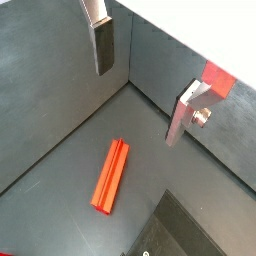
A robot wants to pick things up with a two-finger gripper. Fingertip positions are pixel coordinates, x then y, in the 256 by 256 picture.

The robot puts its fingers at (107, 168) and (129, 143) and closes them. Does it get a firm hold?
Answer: No

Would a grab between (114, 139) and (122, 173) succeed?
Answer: No

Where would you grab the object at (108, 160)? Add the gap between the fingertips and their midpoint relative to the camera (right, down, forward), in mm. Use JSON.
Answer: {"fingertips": [[98, 170], [126, 182]], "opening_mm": 56, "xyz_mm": [-23, 66, 291]}

